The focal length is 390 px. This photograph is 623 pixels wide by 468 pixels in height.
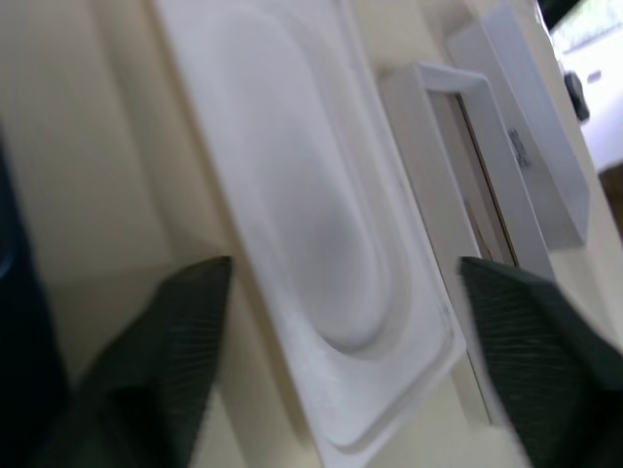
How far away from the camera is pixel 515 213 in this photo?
0.221 meters

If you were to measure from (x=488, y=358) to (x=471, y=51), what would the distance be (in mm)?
238

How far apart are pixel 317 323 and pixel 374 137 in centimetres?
8.1

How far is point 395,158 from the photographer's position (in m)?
0.157

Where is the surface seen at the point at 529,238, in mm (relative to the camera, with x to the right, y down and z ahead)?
(123, 2, 218)

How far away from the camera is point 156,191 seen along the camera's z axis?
94 mm

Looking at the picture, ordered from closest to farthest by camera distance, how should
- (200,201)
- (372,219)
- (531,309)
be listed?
1. (531,309)
2. (200,201)
3. (372,219)

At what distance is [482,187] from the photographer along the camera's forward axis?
226 millimetres

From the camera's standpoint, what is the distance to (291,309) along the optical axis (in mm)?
101

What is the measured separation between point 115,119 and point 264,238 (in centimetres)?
4.6

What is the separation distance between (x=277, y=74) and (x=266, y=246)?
64 mm

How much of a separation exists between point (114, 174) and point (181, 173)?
1.6cm

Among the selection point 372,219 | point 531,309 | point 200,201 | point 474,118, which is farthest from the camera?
point 474,118

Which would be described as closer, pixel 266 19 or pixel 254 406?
pixel 254 406

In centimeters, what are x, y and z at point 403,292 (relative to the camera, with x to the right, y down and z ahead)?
(3.4, 2.2, 14.4)

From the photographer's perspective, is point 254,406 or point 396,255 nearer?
point 254,406

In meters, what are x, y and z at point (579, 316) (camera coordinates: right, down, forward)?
(0.048, 0.014, 0.068)

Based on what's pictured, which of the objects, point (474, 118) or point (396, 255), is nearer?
point (396, 255)

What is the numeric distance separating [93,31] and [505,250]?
0.717 feet

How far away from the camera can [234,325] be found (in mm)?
96

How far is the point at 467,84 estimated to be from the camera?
23.1cm

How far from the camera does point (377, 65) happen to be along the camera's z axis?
18.5cm

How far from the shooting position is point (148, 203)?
92 millimetres
